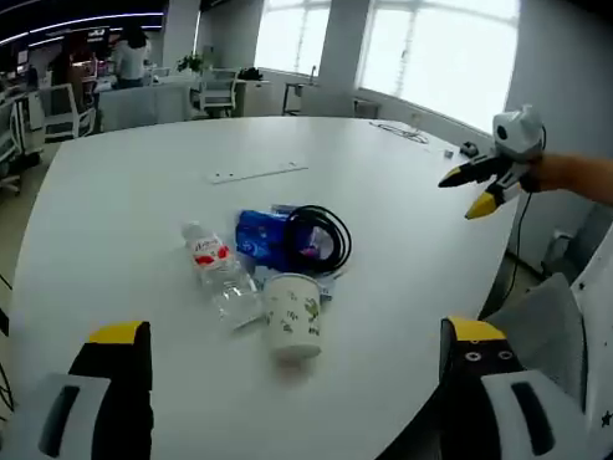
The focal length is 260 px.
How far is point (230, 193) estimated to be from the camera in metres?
0.54

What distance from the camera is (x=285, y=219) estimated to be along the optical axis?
408mm

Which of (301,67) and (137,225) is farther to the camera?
(301,67)

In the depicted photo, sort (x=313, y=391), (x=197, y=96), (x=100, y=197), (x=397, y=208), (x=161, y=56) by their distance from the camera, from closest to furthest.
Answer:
(x=313, y=391), (x=100, y=197), (x=397, y=208), (x=197, y=96), (x=161, y=56)

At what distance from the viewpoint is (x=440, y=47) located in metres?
1.86

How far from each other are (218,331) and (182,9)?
6.30 metres

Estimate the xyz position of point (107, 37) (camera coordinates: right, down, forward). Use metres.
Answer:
(-2.299, -2.167, 1.719)

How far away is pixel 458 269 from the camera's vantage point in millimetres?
455

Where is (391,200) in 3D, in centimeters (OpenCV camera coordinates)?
(21.9, -7.3, 65.1)

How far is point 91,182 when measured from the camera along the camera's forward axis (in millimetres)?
467

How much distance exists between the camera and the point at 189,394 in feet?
0.68

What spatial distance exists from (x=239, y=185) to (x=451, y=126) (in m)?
2.30

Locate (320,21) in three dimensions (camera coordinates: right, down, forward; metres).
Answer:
(0.224, -2.856, 2.776)

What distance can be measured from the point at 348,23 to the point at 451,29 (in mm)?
1304

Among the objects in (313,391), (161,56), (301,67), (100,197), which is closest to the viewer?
(313,391)

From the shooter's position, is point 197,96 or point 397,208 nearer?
point 397,208

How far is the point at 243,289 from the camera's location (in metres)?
0.29

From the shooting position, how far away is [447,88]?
199.5 cm

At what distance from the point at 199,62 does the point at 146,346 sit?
3.83m

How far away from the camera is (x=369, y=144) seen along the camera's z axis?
1.10 meters

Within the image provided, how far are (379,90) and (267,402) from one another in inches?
119.08

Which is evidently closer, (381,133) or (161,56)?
(381,133)

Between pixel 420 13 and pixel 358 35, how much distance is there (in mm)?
824
